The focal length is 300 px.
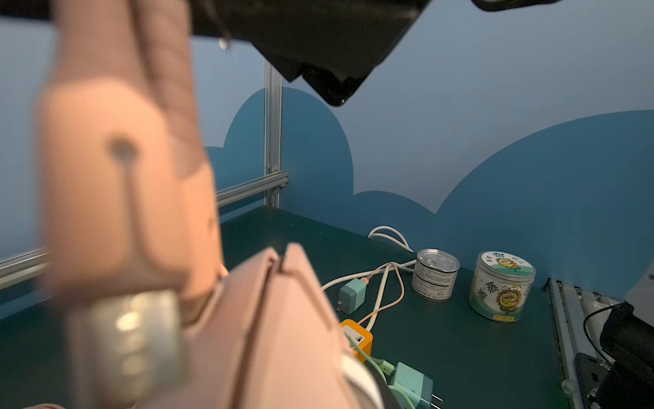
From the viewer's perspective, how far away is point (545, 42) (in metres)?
0.561

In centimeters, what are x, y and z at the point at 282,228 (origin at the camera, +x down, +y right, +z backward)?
(5.6, -11.1, -71.4)

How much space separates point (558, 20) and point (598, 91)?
0.434ft

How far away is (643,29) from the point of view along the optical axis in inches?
20.11

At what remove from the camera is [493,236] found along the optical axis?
2.191 ft

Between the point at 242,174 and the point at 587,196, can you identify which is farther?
the point at 242,174

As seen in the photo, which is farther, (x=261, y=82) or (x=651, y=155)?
(x=261, y=82)

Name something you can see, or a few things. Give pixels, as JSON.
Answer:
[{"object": "pink plug", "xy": [114, 181]}]

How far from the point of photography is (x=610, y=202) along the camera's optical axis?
0.577m

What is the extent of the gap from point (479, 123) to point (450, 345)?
407 mm

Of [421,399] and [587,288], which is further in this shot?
[587,288]

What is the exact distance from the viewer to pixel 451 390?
38.5 cm

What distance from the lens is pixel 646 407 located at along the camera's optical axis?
33.3 cm

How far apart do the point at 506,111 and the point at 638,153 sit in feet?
0.676

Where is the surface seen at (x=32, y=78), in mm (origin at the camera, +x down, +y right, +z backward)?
(-168, -422, -398)

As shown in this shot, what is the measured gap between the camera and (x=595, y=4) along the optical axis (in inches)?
20.67

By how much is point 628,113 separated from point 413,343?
507mm

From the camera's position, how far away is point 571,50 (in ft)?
1.805
